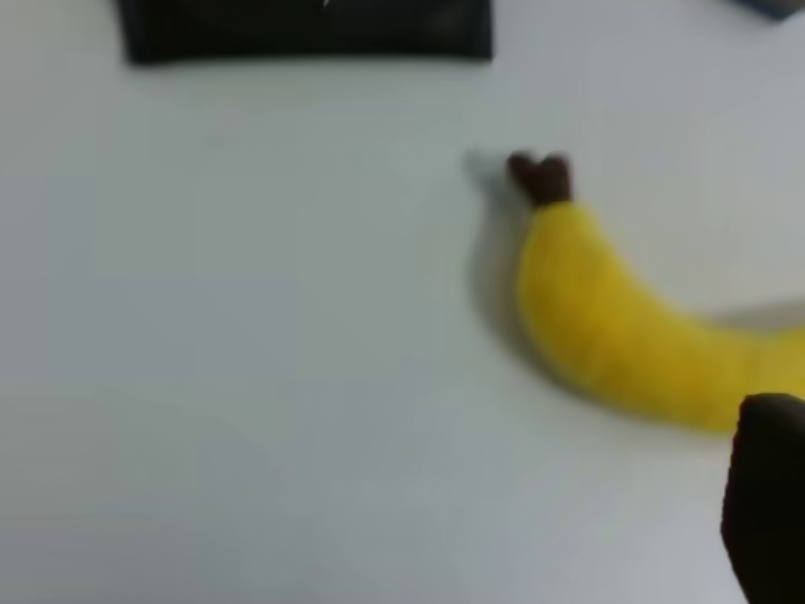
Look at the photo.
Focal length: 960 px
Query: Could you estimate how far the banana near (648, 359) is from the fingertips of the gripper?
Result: The gap is 0.30m.
